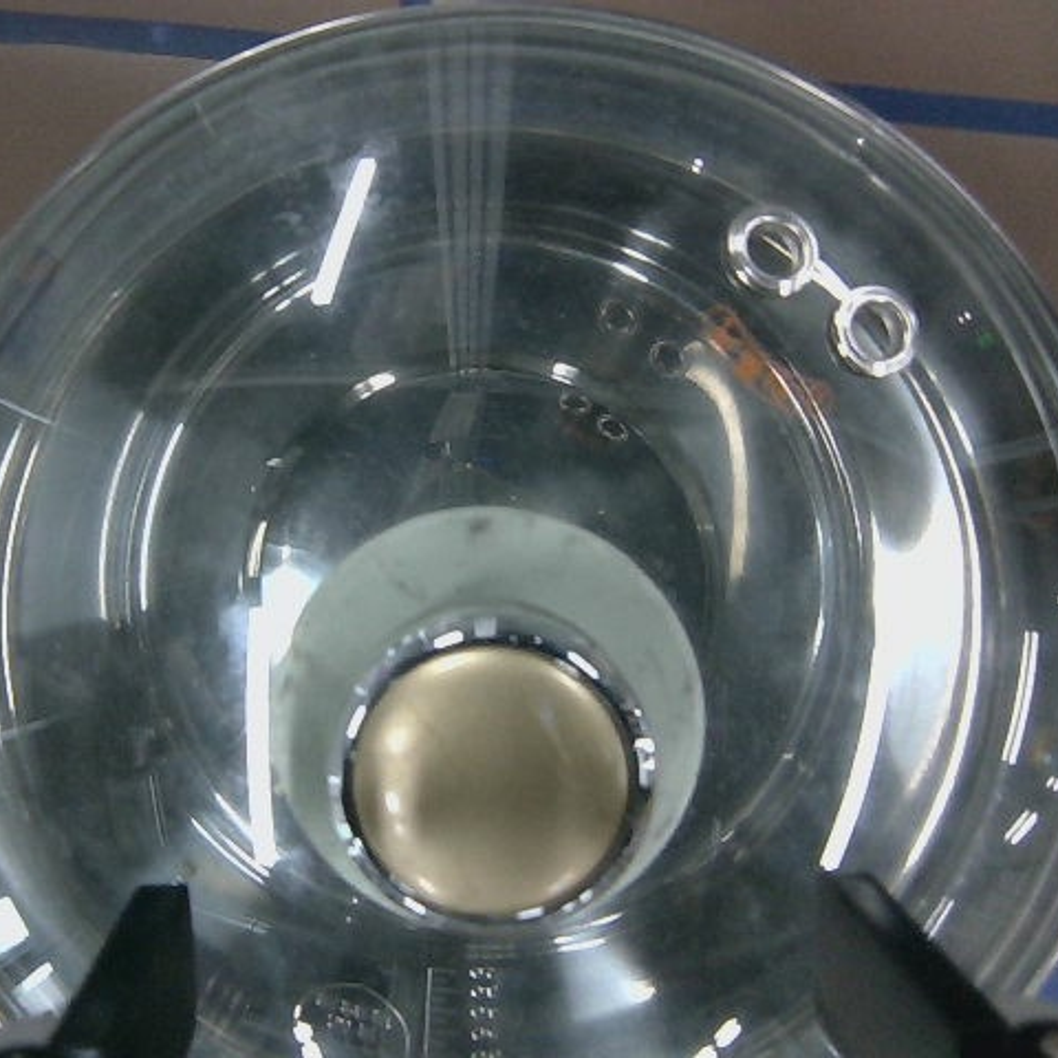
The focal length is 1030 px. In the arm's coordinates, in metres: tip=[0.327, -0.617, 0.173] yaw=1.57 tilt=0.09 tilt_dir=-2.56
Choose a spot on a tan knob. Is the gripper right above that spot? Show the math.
Tan knob: pixel (494, 783)
Going straight down, the gripper lands at: (496, 898)
Offset right in the picture ≈ 0.000 m
Offset up in the picture ≈ 0.025 m
Picture right, in the arm's axes = (cos(yaw), sin(yaw)) = (cos(1.57), sin(1.57)) = (0.001, 1.000)
Picture up, in the arm's axes = (-sin(yaw), cos(yaw)) = (-1.000, 0.001)
Move = offset right × picture right + offset up × picture up = 0.000 × (0.001, 1.000) + 0.025 × (-1.000, 0.001) = (-0.025, 0.000) m
Goal = tip + move = (0.327, -0.617) + (-0.025, 0.000) = (0.302, -0.617) m
Length of the move = √((-0.025)² + 0.000²) = 0.025 m
Lined up (within 0.02 m)? 0.025 ≥ 0.02, so no
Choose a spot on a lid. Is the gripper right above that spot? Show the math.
Lid: pixel (150, 439)
Going straight down, the gripper lands at: (496, 898)
Offset right in the picture ≈ -0.083 m
Offset up in the picture ≈ 0.078 m
Picture right, in the arm's axes = (cos(yaw), sin(yaw)) = (cos(1.57), sin(1.57)) = (0.001, 1.000)
Picture up, in the arm's axes = (-sin(yaw), cos(yaw)) = (-1.000, 0.001)
Move = offset right × picture right + offset up × picture up = -0.083 × (0.001, 1.000) + 0.078 × (-1.000, 0.001) = (-0.078, -0.083) m
Goal = tip + move = (0.327, -0.617) + (-0.078, -0.083) = (0.249, -0.700) m
Length of the move = √((-0.078)² + (-0.083)²) = 0.114 m
Lined up (within 0.02 m)? 0.114 ≥ 0.02, so no
